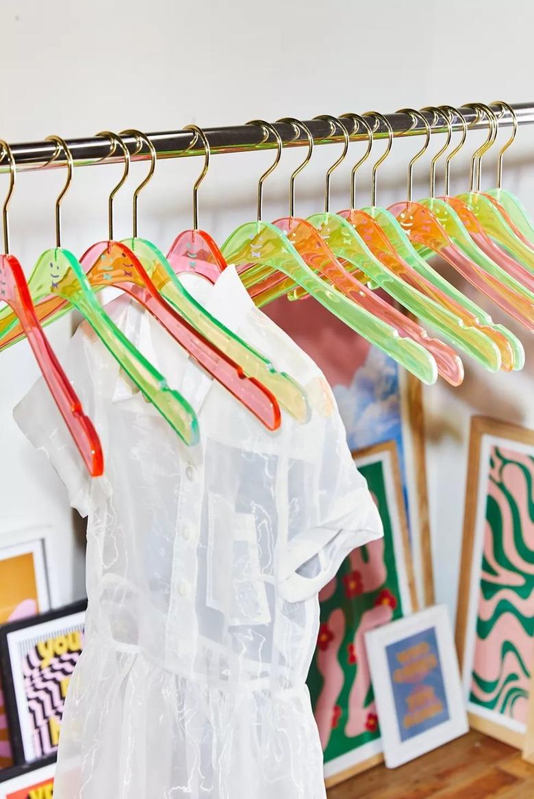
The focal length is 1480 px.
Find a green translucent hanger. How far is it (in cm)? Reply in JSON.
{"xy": [84, 299], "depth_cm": 132.1}
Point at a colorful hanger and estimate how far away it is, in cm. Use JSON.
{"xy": [201, 315], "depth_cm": 133.1}
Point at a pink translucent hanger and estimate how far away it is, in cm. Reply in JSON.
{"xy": [349, 280], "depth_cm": 145.4}
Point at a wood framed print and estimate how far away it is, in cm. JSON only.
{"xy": [353, 616], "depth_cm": 216.3}
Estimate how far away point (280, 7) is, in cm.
192.5
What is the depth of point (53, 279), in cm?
133.8
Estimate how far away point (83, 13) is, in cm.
169.8
